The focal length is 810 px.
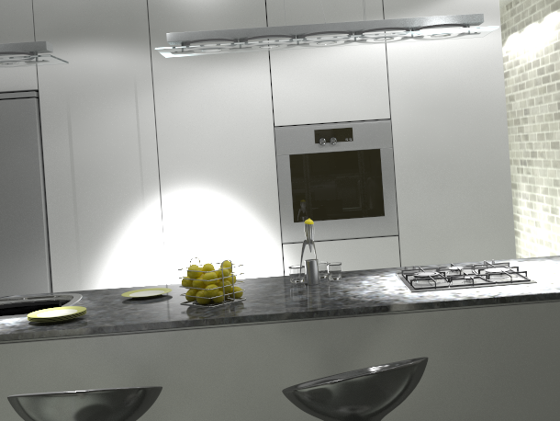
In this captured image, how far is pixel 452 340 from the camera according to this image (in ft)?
9.81

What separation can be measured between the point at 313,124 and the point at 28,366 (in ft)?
8.24

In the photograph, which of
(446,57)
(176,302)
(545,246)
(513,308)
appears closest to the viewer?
(513,308)

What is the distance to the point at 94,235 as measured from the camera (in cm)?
490

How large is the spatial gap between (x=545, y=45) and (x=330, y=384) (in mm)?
5876

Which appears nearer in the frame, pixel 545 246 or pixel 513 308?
pixel 513 308

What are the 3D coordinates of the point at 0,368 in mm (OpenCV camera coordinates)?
(-1001, 562, 3026)

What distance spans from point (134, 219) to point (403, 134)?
168 cm

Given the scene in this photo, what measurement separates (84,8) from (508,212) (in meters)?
2.81

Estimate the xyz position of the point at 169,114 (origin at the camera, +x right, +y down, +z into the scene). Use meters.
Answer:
(-0.66, -0.57, 4.84)

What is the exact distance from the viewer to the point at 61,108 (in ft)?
15.9

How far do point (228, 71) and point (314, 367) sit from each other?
233cm

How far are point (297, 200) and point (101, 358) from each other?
208cm

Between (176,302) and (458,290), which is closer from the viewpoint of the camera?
(458,290)

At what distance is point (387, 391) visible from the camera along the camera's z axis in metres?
2.35

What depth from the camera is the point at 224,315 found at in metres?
3.03

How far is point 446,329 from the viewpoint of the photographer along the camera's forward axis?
2.99 metres

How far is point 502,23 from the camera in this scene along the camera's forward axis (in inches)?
344

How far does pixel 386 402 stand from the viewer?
2377 millimetres

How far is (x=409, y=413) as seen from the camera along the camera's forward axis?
9.89 ft

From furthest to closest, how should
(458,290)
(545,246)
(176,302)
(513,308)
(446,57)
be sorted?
1. (545,246)
2. (446,57)
3. (176,302)
4. (458,290)
5. (513,308)

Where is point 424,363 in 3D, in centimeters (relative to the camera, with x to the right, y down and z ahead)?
(43, 45, 244)
